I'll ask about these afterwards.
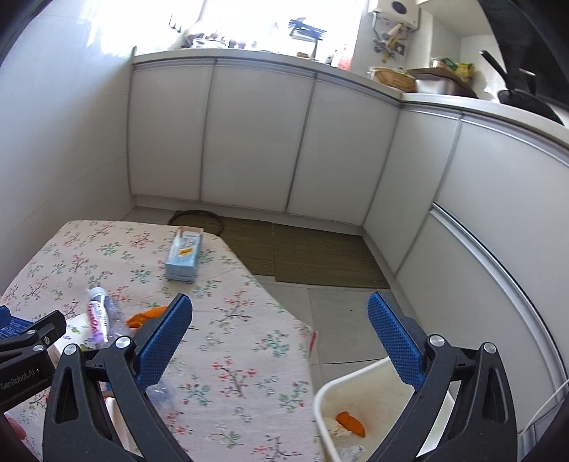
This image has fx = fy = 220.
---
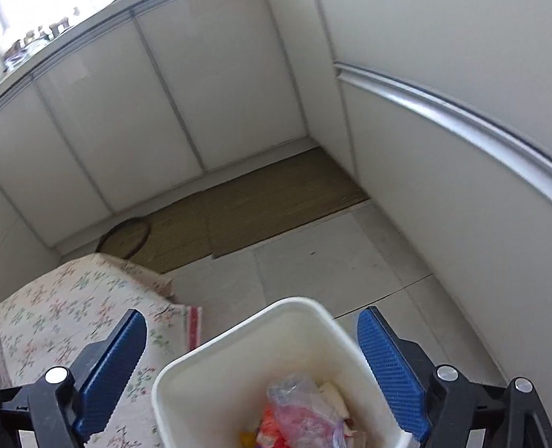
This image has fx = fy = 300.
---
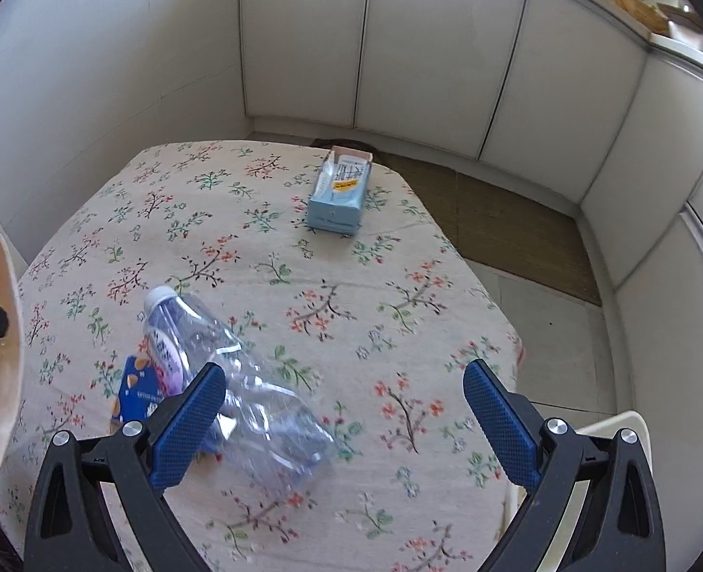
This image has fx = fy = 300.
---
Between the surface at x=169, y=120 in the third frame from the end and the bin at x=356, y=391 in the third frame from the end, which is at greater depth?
the surface at x=169, y=120 in the third frame from the end

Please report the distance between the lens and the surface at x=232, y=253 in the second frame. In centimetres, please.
82.6 centimetres

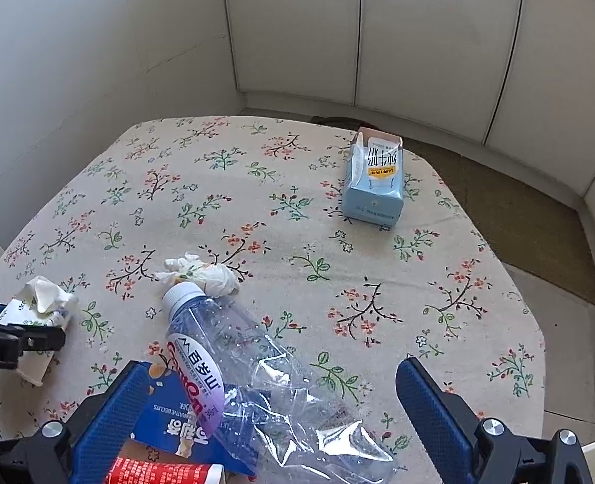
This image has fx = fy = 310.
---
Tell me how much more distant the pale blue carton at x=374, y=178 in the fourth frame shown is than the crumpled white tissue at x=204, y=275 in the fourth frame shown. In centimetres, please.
5.4 centimetres

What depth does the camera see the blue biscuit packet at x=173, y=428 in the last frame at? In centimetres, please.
14.8 centimetres

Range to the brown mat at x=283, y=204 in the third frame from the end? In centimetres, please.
92.3 centimetres

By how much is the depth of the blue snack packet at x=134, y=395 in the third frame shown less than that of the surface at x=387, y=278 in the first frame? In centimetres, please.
68.6 centimetres

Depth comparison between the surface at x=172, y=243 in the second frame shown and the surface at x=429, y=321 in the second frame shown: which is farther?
the surface at x=172, y=243 in the second frame shown

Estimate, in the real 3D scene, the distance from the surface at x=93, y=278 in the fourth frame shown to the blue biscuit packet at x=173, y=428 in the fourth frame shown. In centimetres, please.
16.9 centimetres

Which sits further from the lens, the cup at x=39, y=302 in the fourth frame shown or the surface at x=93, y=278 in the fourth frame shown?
the surface at x=93, y=278 in the fourth frame shown

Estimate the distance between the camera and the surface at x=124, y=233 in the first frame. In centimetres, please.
38.2 centimetres

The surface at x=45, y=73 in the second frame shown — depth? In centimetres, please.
66.9 centimetres

